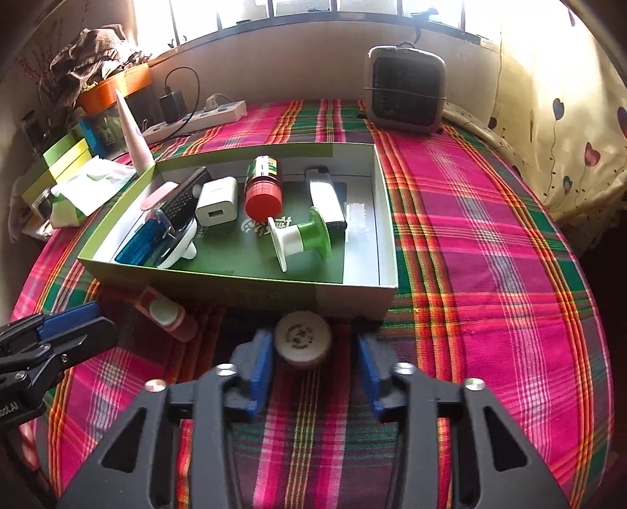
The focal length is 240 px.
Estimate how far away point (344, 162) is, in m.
0.206
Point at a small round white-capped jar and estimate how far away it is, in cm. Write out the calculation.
Position in the image: (301, 340)
Edges: (303, 310), (303, 368)
Apparent size = 368 - 310 = 58 px
True size: about 2.9 cm
Depth = focal length * true size / apparent size = 240 * 2.9 / 58 = 12.0 cm
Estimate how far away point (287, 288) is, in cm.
11.0
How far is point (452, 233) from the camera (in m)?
0.168
